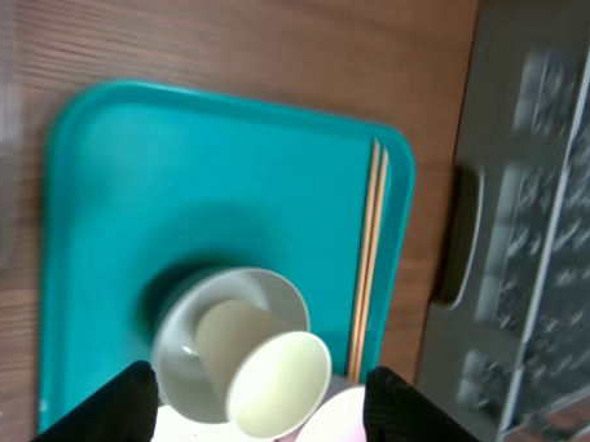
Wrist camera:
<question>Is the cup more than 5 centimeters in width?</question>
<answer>yep</answer>
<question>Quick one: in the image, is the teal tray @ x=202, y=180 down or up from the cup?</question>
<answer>up</answer>
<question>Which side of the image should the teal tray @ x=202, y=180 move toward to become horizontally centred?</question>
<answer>right</answer>
